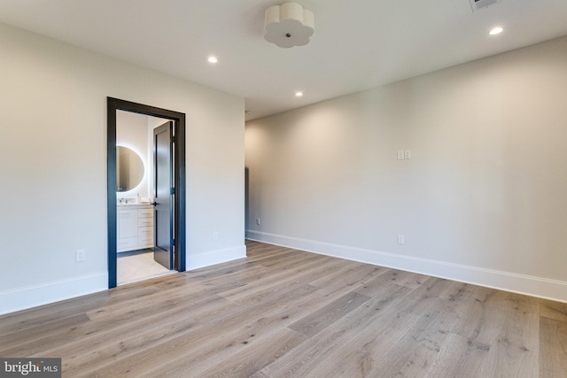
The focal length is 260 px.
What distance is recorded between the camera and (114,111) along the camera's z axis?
9.77 ft

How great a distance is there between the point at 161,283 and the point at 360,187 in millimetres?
3092

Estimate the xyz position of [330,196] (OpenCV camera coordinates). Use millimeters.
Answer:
(817, 122, 4457)

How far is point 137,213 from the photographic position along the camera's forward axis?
182 inches

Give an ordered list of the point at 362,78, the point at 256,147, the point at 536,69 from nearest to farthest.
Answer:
the point at 536,69 → the point at 362,78 → the point at 256,147

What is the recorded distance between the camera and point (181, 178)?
3.54 meters

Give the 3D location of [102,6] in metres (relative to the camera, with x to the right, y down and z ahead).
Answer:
(-1.48, -1.49, 2.12)

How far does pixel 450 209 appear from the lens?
10.7 feet

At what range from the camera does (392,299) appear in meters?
2.67

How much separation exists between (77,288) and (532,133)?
509 cm

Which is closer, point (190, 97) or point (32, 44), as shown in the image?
point (32, 44)

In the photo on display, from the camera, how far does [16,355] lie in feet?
5.79

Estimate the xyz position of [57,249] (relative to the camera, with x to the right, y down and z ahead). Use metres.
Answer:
(-2.30, 0.61, 2.62)

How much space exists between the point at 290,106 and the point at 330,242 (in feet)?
8.51

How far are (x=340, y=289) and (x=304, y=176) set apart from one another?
237cm

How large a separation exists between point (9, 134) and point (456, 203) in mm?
4813

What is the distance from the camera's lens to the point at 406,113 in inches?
143

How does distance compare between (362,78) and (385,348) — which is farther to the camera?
(362,78)

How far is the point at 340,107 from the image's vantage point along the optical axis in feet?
14.2

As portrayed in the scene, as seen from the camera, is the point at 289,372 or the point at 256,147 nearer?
the point at 289,372

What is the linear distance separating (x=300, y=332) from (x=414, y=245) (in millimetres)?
2274

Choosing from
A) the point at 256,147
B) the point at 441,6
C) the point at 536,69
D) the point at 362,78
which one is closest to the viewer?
the point at 441,6

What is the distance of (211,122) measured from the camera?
3.90 metres
